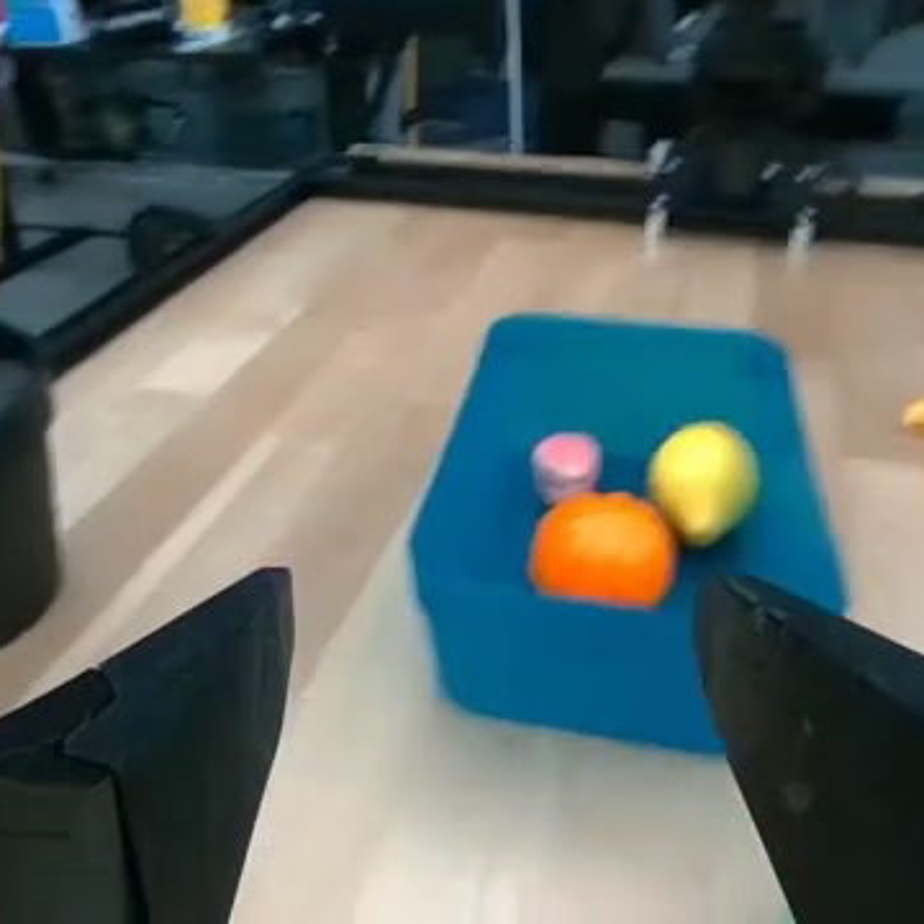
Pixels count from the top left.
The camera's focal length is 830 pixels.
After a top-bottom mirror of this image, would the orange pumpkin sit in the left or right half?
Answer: Right.
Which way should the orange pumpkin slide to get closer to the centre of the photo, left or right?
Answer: Left.
